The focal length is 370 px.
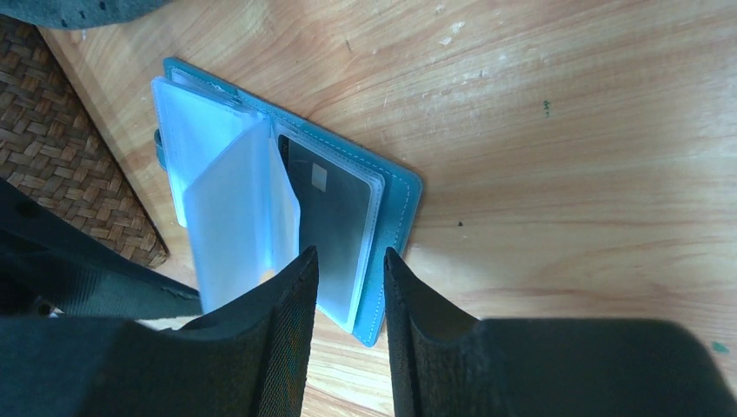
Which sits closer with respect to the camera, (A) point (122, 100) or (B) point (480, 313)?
(B) point (480, 313)

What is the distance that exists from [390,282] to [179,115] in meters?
0.144

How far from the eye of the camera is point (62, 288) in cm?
15.2

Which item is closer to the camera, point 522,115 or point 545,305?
point 522,115

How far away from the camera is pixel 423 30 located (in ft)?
0.372

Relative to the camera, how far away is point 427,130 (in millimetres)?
127

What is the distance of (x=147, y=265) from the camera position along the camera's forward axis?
1.056 ft

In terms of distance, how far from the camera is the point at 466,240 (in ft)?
0.450

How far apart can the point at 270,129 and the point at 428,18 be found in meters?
0.087

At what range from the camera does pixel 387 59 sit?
12.5 centimetres

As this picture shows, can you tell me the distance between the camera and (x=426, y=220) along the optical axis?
144mm

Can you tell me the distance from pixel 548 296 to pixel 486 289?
0.022m

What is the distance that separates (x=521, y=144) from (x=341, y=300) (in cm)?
11.6

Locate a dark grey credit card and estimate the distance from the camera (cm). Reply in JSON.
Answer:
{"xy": [335, 217], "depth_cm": 16.4}

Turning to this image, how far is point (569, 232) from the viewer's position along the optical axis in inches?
4.45

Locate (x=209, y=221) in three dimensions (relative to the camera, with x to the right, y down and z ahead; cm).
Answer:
(-5.8, 0.6, 14.1)

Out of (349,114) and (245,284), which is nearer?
(349,114)

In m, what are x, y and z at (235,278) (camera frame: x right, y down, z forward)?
(-0.057, 0.032, 0.164)
